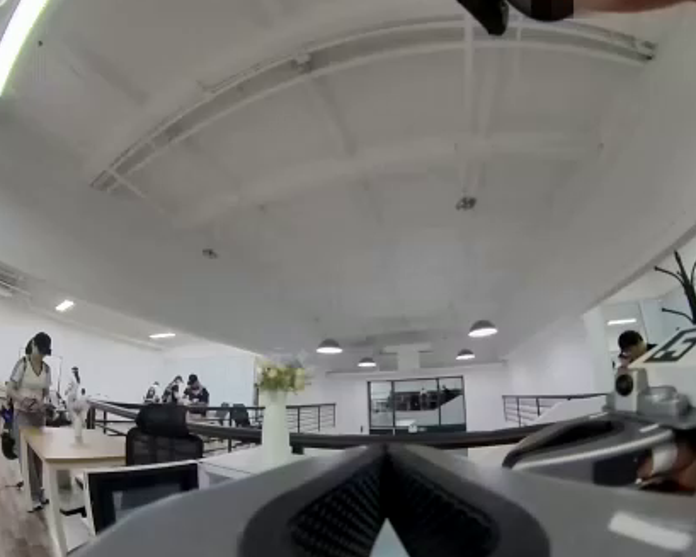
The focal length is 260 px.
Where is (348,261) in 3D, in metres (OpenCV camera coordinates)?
(-0.002, -0.271, 4.072)

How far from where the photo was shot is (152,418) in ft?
3.575

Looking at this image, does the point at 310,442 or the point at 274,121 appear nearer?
the point at 310,442

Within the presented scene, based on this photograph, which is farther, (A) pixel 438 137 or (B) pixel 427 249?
(B) pixel 427 249

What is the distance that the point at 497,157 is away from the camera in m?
2.429

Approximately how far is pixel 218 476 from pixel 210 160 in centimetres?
305.1

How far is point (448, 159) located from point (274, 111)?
1789mm

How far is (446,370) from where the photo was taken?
20.290 feet

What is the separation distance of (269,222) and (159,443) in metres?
2.947

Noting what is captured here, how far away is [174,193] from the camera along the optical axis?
301.1 cm

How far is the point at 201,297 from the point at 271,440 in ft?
12.080

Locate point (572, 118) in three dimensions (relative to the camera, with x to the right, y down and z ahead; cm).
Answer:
(213.4, -171.1, 185.2)

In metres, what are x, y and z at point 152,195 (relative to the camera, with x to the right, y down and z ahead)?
(-2.554, -1.161, 2.999)

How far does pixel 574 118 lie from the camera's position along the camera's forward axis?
6.056 feet

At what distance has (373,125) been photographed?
238.0 cm

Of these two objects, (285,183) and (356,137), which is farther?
(285,183)

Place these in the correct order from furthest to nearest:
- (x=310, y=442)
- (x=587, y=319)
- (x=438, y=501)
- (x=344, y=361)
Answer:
(x=344, y=361) > (x=587, y=319) > (x=310, y=442) > (x=438, y=501)

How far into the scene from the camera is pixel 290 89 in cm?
209.8

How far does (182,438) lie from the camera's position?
3.417 ft

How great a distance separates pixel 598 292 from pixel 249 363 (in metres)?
6.544

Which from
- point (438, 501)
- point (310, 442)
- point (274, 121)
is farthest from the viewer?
point (274, 121)

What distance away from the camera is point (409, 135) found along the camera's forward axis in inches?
95.32

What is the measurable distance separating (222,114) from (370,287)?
3338 millimetres
